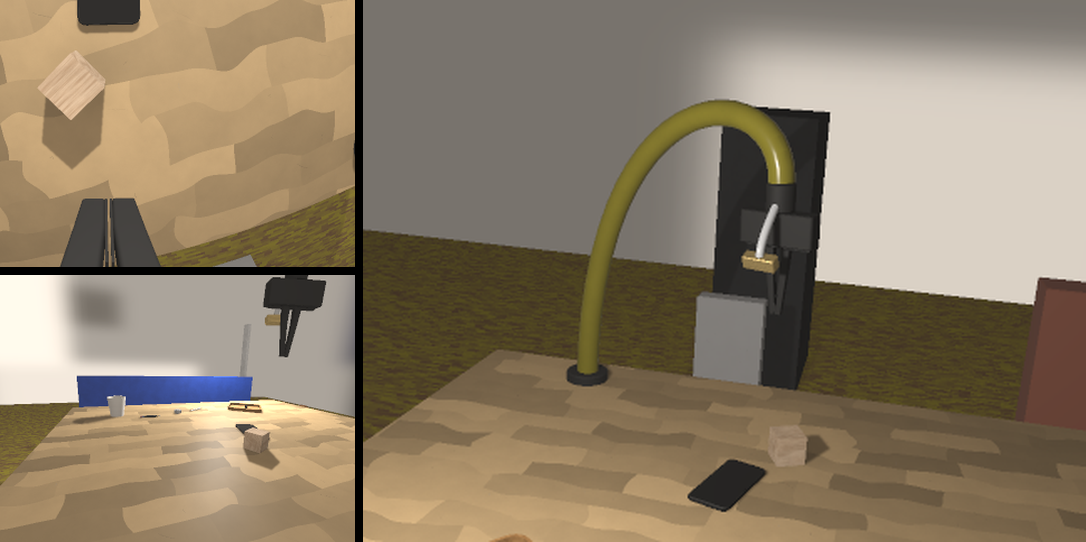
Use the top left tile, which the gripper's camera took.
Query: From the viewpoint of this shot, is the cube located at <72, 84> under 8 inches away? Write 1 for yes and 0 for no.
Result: 0
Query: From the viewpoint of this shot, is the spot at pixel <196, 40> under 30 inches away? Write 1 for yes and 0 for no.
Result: 1
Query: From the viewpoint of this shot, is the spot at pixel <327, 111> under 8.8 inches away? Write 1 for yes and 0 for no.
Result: 0
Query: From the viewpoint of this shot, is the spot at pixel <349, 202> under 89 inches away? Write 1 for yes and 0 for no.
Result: 1
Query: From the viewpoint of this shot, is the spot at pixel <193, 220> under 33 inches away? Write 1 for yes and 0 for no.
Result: 1
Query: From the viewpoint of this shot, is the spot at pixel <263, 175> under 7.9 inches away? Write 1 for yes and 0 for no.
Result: 0
